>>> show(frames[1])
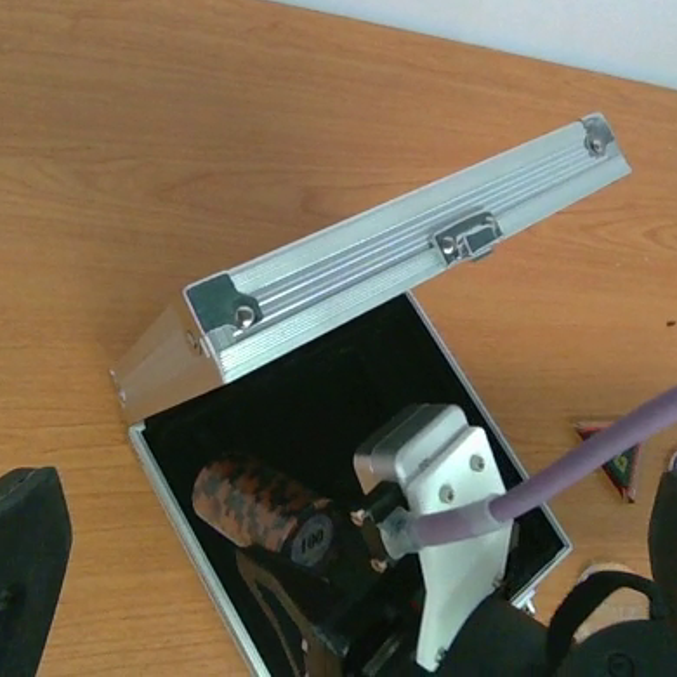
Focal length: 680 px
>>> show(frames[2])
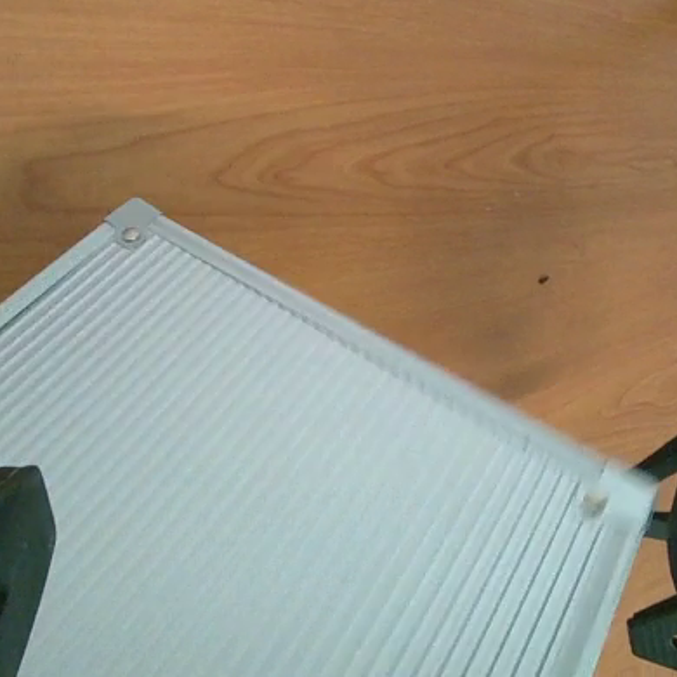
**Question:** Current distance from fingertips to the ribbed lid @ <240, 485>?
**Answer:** about 9.1 centimeters

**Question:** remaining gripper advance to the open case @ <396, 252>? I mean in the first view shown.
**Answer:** about 13.8 centimeters

